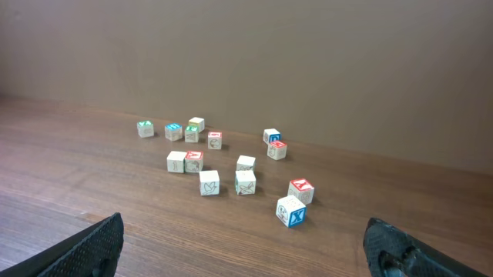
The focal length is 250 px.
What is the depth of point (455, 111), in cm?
51.6
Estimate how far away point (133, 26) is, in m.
0.627
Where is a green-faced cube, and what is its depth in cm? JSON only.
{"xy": [144, 125], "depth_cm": 58.3}
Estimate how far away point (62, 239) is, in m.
0.313
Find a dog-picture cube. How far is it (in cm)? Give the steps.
Pixel: (302, 189)
Opposite edges: (290, 183), (312, 196)
Span in the image = sqrt((312 - 290)^2 + (196 - 183)^2) = 26 px
Physical span: about 4.1 cm
Distance from the camera = focal length * physical span / span in the image = 250 * 4.1 / 26 = 39.4 cm
